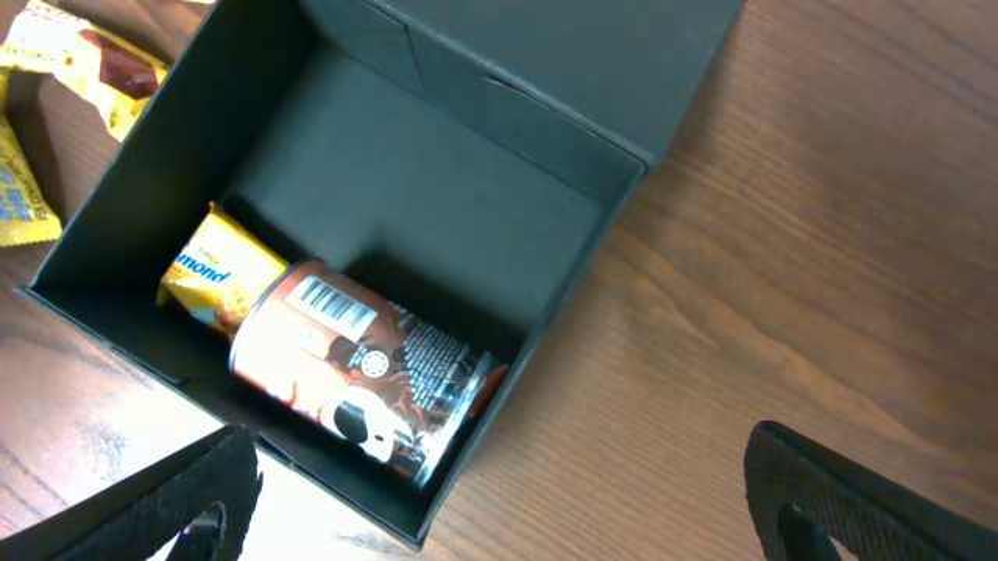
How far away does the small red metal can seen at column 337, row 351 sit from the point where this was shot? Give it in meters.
0.213 m
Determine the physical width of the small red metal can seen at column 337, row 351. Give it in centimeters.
6.2 cm
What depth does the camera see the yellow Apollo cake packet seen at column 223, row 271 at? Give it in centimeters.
25.5 cm
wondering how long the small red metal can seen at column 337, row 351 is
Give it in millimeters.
101 mm
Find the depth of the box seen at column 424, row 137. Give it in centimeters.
28.8 cm
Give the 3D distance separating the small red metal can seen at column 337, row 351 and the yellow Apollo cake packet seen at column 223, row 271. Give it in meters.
0.089 m
